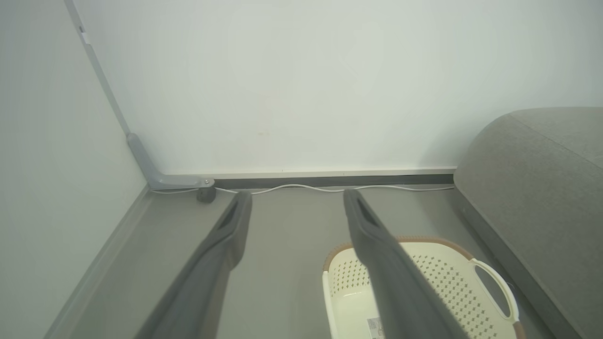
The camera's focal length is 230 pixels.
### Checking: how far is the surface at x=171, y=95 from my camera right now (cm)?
63.1 centimetres

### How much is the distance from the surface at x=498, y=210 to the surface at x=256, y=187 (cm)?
71.0 centimetres

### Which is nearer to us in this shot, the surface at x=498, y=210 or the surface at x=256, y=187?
the surface at x=498, y=210

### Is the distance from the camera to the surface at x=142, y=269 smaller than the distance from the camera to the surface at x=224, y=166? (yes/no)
yes

